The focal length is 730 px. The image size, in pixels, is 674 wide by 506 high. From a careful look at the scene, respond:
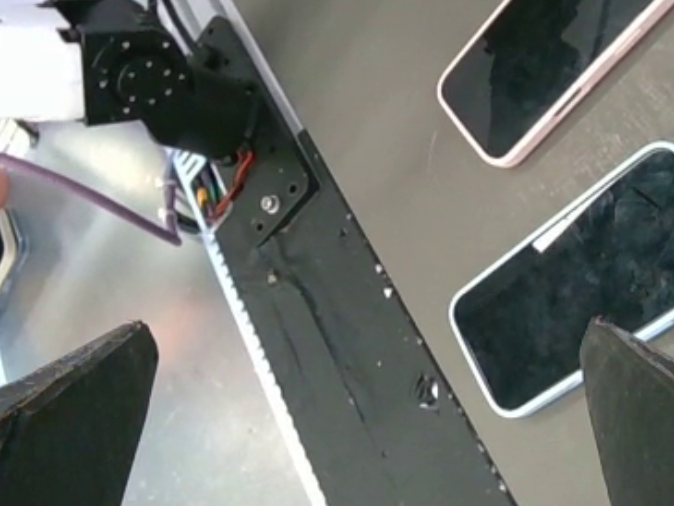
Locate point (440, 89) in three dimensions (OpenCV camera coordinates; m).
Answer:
(0.062, -0.097, 0.424)

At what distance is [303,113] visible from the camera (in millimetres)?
521

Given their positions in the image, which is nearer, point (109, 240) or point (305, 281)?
point (305, 281)

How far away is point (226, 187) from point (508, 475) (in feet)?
0.995

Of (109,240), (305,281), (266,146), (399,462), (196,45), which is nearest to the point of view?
(399,462)

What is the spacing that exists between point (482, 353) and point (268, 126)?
24.4cm

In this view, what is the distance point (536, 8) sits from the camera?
1.261ft

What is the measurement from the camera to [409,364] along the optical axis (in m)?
0.428

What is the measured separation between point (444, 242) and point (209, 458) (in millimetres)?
251

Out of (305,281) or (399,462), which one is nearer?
(399,462)

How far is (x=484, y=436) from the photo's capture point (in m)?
0.389

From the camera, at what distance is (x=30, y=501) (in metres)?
0.101

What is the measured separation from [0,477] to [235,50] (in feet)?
1.694

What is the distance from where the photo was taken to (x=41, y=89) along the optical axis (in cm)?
42.8

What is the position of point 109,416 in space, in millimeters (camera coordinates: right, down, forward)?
(-39, 28, 129)

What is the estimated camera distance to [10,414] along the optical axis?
98 millimetres

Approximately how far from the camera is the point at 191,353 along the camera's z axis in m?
0.573

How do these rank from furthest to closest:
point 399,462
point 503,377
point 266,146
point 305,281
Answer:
point 266,146 → point 305,281 → point 399,462 → point 503,377

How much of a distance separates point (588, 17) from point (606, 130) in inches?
2.33

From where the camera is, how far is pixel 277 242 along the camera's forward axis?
51.8cm

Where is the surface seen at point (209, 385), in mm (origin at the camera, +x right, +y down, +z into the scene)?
(-95, 99, 551)

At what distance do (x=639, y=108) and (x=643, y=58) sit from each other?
0.084 feet

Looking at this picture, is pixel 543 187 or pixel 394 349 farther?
pixel 394 349
